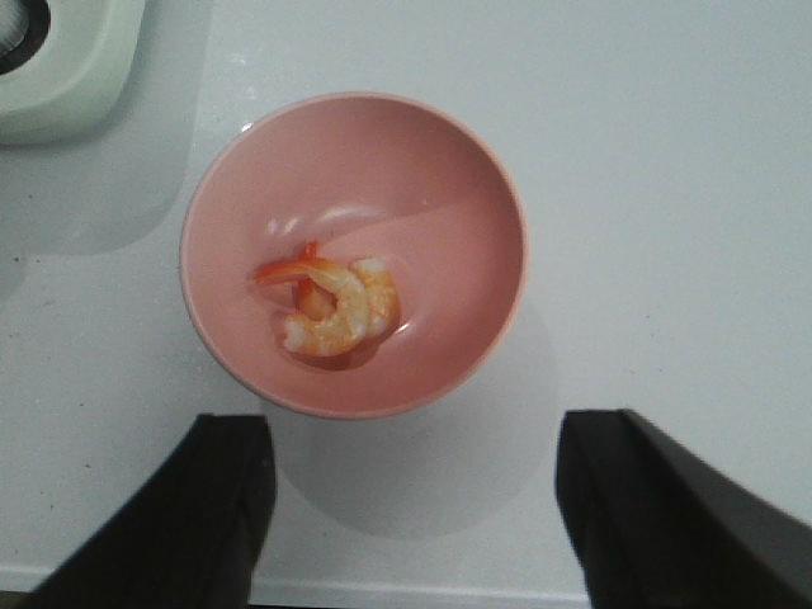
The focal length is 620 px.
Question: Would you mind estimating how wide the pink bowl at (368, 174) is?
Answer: about 5.3 inches

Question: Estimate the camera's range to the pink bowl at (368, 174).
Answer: about 11.6 inches

